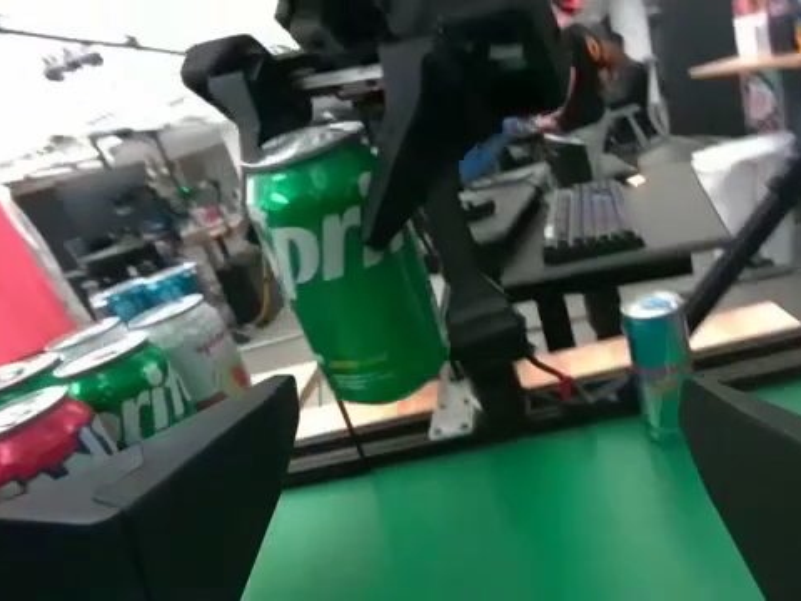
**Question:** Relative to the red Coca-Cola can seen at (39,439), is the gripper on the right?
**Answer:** Yep

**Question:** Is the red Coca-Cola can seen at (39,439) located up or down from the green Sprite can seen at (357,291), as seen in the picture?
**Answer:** down

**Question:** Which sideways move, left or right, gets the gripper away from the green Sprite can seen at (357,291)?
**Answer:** right

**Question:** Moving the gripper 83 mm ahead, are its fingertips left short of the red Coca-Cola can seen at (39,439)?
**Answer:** Yep

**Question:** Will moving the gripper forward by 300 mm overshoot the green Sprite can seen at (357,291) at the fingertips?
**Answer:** Yep

